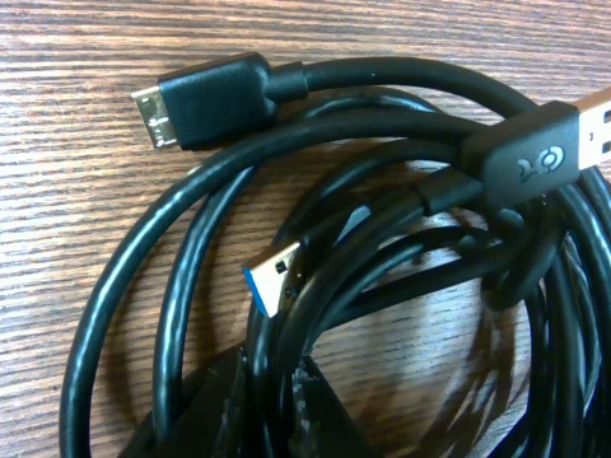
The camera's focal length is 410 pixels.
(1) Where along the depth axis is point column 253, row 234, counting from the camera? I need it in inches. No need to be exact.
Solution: roughly 4 inches
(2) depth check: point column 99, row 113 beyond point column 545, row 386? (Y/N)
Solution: N
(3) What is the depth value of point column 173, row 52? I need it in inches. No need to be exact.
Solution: roughly 3 inches
